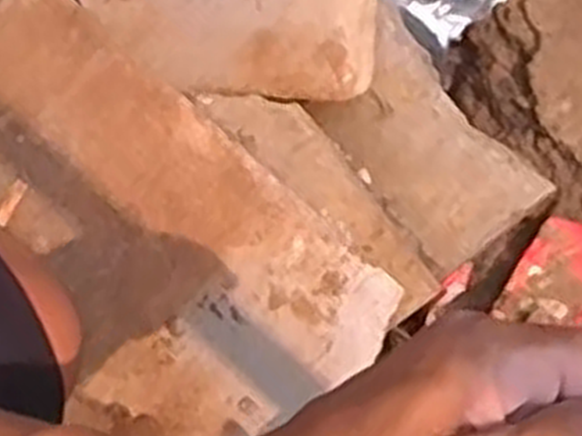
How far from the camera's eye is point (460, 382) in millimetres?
294

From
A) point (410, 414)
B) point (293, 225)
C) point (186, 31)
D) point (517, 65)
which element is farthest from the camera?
point (517, 65)

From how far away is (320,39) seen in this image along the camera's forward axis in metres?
0.75

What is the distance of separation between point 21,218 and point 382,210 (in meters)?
0.27

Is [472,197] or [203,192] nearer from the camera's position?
[203,192]

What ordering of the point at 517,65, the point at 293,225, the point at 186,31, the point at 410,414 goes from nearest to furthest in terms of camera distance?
the point at 410,414 < the point at 293,225 < the point at 186,31 < the point at 517,65

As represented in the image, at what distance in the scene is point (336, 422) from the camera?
11.41 inches

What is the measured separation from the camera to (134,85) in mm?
723

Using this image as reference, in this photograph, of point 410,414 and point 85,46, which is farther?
point 85,46

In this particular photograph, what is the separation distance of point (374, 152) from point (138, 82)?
20.1 centimetres

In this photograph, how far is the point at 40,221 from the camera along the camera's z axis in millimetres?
721

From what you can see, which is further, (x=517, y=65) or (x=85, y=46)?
(x=517, y=65)

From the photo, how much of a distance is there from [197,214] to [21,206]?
12.3 centimetres

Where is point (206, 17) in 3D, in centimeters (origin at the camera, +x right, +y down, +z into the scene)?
(-6.1, -14.5, 76.7)

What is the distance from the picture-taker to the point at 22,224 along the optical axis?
0.72 m

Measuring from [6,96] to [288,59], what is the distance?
0.660 feet

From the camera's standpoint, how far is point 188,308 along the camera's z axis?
705mm

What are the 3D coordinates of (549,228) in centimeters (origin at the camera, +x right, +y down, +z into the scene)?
(20.1, 0.8, 84.6)

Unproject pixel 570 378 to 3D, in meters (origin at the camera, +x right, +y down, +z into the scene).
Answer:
(0.078, 0.045, 0.306)

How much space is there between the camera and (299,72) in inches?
30.21

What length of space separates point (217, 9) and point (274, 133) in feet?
0.32

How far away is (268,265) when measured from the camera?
0.70 metres
